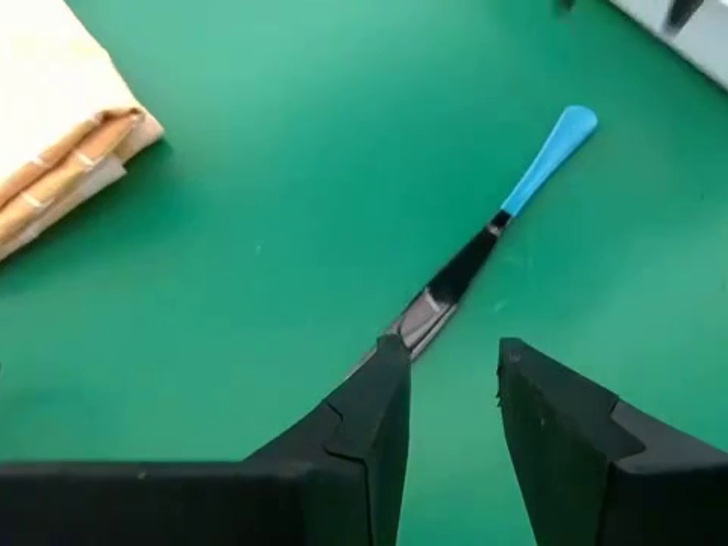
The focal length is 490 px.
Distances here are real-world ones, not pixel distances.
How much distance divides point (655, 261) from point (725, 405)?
7.9cm

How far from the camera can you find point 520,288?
24.5 cm

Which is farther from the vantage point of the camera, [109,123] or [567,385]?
[109,123]

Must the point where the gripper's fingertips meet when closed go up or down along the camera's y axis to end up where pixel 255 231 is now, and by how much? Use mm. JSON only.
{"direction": "up", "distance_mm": 42}

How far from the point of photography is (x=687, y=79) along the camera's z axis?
0.316 m

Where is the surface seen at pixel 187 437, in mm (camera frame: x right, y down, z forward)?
(-75, 70, 214)

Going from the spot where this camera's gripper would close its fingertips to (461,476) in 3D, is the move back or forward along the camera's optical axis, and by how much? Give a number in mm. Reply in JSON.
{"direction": "forward", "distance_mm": 95}

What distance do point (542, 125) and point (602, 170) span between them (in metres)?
0.047

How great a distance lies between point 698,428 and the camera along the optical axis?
209mm

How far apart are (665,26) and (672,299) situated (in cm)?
20.8

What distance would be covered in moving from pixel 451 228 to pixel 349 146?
80 mm

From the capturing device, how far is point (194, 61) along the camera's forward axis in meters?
0.325

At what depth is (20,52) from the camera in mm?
283

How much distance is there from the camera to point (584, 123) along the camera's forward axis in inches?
11.53

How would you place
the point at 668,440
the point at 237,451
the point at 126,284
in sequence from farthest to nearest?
the point at 126,284 → the point at 237,451 → the point at 668,440

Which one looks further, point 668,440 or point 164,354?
point 164,354

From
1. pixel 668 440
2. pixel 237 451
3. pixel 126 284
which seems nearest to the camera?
pixel 668 440

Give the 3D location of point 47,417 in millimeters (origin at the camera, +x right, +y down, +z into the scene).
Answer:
(-134, 62, 218)

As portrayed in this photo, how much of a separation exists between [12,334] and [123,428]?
0.073 metres

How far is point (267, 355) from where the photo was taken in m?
0.230

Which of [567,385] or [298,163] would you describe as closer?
[567,385]

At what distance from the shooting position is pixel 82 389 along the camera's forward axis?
0.224 m

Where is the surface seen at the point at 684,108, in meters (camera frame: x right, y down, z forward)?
(0.209, -0.108, 0.303)

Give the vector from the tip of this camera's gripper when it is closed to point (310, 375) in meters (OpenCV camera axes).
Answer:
(-0.043, 0.026, 0.118)

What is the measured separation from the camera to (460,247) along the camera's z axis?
0.257 metres

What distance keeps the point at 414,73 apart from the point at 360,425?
29.5cm

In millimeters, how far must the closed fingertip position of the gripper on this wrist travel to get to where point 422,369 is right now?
121
